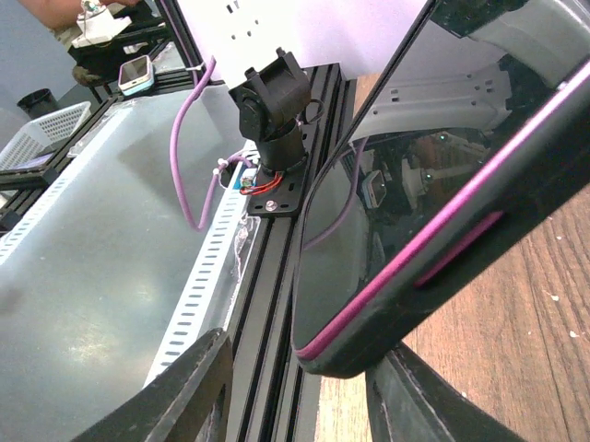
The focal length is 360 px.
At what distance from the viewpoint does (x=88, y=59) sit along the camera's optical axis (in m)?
1.308

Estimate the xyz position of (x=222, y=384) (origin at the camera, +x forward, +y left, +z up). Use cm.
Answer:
(8.8, 1.7, -4.0)

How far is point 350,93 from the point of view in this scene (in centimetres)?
62.3

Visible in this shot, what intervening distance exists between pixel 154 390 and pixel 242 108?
394mm

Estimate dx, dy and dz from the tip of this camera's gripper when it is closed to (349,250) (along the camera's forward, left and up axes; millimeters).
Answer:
(-13, -11, 28)

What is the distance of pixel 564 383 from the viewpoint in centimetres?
26.6

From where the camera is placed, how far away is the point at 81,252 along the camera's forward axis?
0.507 meters

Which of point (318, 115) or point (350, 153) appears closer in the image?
point (350, 153)

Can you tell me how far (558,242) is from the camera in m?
0.341

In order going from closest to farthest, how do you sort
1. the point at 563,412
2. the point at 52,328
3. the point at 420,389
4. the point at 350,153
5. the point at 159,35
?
the point at 420,389 → the point at 350,153 → the point at 563,412 → the point at 52,328 → the point at 159,35

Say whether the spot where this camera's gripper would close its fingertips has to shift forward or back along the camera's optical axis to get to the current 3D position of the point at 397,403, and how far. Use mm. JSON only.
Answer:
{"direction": "back", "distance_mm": 24}

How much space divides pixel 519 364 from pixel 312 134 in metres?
0.391

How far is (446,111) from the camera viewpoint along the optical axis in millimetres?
67

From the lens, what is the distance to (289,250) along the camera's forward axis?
0.421 m

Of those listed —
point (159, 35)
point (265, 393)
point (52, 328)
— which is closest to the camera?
point (265, 393)

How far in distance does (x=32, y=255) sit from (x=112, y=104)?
0.455m

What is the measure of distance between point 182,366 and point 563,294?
351 millimetres

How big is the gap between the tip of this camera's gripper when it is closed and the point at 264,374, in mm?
258

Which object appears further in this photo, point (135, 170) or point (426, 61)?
point (135, 170)

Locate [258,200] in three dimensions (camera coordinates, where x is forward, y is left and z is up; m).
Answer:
(0.477, 0.046, 0.027)

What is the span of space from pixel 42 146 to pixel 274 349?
1296mm

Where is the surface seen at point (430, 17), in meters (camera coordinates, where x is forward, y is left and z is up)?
(0.096, -0.037, 0.055)

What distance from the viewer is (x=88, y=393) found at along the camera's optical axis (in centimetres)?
35.6

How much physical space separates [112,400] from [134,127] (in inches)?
21.84

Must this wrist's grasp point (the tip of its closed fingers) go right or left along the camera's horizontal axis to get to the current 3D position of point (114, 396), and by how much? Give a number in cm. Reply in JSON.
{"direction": "left", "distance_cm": 17.6}

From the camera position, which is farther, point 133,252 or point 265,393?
point 133,252

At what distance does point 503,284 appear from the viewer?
1.073ft
